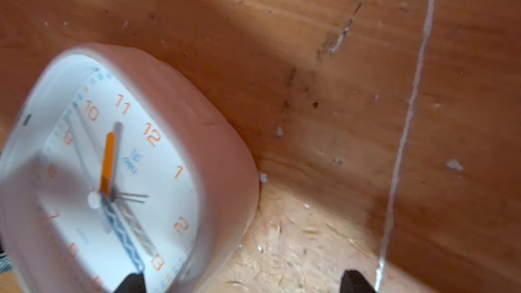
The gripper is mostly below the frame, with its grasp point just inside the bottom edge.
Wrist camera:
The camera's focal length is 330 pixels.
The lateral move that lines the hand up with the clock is 50 mm to the left.
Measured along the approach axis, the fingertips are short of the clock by 46 mm.
